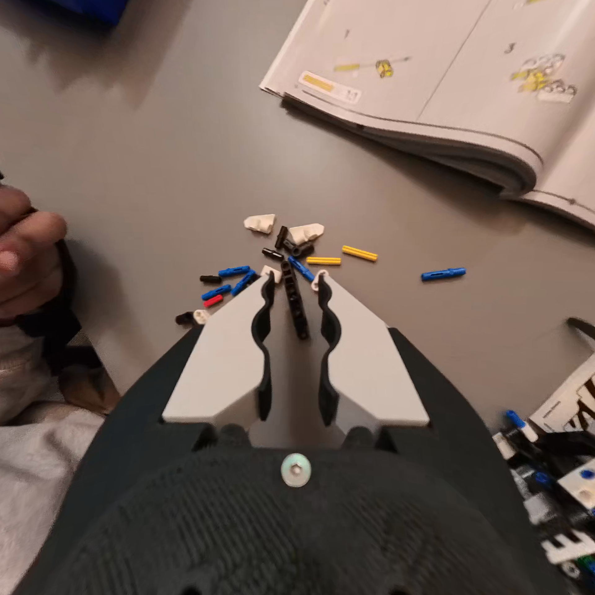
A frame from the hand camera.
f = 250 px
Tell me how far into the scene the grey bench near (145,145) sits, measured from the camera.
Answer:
211 mm.
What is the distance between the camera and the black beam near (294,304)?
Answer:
173 mm.
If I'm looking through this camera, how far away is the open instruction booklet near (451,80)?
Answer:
139 mm.
